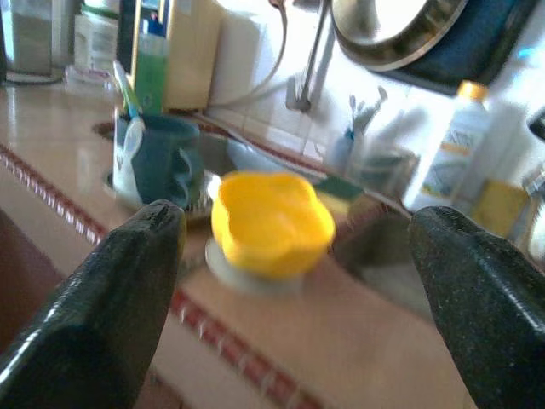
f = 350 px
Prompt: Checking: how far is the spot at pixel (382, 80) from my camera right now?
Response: Close to 67.5 centimeters.

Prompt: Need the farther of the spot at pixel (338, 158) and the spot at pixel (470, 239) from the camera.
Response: The spot at pixel (338, 158).

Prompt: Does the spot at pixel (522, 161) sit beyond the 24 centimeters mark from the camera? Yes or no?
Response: yes

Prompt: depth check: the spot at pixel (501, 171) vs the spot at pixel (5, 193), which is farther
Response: The spot at pixel (501, 171) is more distant.

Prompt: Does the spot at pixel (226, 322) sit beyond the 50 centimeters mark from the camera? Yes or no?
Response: no

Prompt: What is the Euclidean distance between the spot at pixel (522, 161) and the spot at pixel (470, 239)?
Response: It comes to 62.5 centimeters.

